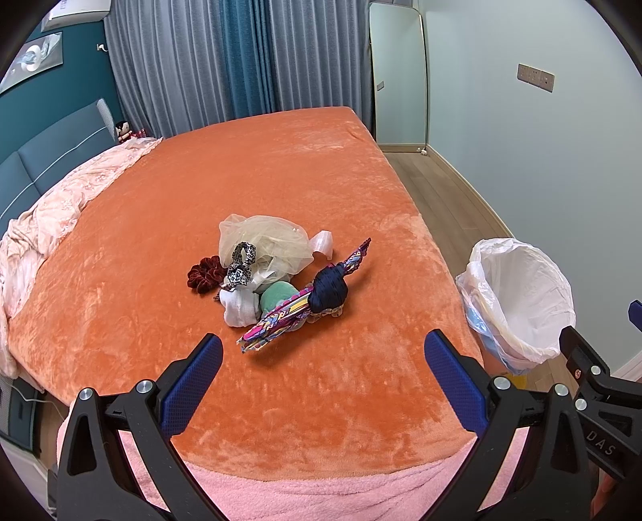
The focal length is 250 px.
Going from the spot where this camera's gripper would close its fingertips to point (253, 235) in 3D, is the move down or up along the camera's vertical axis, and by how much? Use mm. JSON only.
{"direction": "up", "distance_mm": 73}

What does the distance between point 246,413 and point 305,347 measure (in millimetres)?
122

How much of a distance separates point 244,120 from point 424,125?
157.6cm

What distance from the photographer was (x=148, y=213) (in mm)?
648

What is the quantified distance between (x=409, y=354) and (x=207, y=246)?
0.444 m

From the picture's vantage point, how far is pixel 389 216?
516 millimetres

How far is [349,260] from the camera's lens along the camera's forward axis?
14.32 inches

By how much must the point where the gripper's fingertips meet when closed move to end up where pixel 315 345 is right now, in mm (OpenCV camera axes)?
(-8, 81, 194)

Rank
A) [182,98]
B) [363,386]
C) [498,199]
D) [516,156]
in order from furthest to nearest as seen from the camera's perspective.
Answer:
[182,98], [498,199], [516,156], [363,386]

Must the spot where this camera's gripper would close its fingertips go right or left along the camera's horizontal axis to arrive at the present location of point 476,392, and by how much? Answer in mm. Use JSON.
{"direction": "right", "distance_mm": 53}

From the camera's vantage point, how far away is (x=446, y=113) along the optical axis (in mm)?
1499

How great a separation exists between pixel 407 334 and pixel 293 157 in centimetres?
68.8

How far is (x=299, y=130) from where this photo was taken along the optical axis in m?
1.029

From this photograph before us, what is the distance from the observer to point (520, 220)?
38.61 inches

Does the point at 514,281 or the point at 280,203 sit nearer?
the point at 514,281

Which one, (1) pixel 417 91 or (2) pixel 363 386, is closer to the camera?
(2) pixel 363 386

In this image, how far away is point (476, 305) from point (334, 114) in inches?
51.04

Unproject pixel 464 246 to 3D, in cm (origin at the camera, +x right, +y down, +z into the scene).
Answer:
(74.0, -7.2, 112.7)

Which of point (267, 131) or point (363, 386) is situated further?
point (267, 131)

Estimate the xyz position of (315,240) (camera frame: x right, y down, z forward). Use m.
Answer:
(-0.010, -0.034, 0.419)

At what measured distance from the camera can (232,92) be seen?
160.6 centimetres

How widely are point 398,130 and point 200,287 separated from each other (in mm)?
2183

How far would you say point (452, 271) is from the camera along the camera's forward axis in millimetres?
1020

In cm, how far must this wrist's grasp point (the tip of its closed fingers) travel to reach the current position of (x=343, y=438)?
20.2

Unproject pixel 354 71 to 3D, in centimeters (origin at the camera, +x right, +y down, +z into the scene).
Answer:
(26.7, -153.6, 156.9)

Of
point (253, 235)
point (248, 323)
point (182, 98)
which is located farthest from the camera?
point (182, 98)

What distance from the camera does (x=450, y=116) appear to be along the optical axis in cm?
145.7
